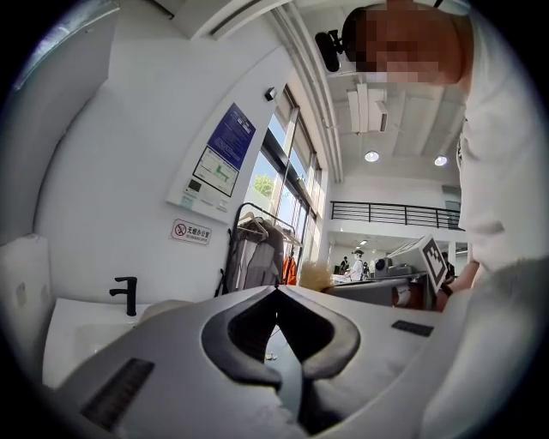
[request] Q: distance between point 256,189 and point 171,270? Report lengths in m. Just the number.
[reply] 1.38
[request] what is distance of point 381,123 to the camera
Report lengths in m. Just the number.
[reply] 2.42
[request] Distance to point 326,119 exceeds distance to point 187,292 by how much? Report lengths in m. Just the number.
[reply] 2.40
